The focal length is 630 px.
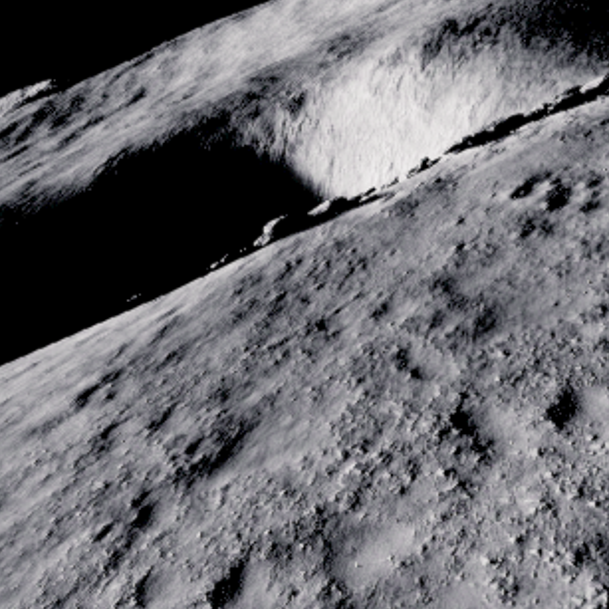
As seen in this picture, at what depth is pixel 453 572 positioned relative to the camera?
5616 mm

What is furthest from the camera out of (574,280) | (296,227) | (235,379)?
(296,227)

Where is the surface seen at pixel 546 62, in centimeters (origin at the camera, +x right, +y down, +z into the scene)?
(2334, -2319, 7011)

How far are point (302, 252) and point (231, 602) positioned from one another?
10167mm

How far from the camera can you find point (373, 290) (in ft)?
38.7

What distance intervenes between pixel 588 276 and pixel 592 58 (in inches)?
2599

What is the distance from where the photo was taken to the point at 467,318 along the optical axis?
32.0 feet

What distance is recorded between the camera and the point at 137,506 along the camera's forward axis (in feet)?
26.1

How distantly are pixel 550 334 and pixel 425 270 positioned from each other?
3468 mm

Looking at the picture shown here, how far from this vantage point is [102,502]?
8.30 m

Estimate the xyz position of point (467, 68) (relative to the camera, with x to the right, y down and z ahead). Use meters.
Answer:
(17.08, -24.95, 76.06)

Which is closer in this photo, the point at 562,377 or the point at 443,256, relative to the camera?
the point at 562,377

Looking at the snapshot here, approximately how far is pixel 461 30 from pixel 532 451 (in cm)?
8320

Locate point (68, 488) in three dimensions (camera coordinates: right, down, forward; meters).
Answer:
(-3.56, 2.79, 8.90)

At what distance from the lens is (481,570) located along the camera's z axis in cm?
556

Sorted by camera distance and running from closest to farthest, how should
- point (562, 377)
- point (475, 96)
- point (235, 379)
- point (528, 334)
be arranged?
point (562, 377) → point (528, 334) → point (235, 379) → point (475, 96)

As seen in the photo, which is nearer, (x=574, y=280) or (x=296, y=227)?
(x=574, y=280)

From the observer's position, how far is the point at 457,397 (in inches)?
316

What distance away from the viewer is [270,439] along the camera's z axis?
8435 mm

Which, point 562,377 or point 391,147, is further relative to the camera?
point 391,147

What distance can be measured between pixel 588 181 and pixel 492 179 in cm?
241

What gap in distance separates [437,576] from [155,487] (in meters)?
4.16

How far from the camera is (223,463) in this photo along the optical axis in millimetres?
8270
